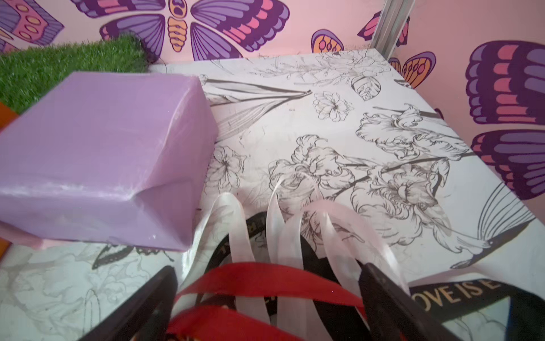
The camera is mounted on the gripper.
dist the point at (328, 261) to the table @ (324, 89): 9.7in
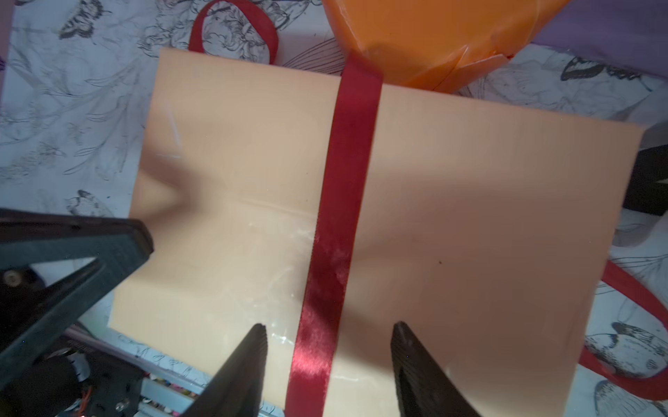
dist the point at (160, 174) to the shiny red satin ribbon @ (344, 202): 4.2in
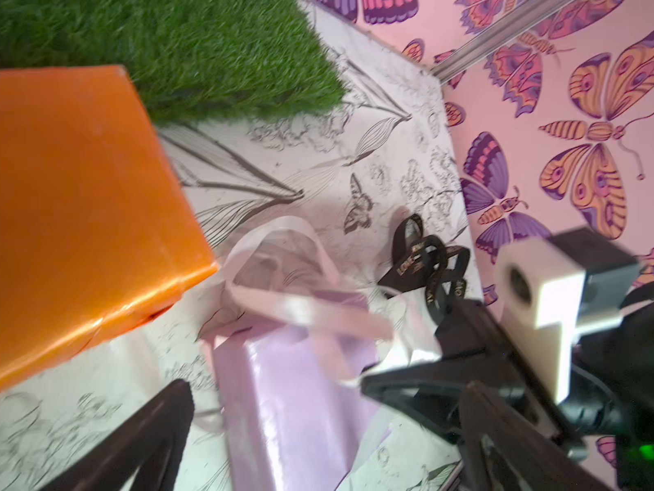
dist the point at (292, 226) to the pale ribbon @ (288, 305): 5.3in
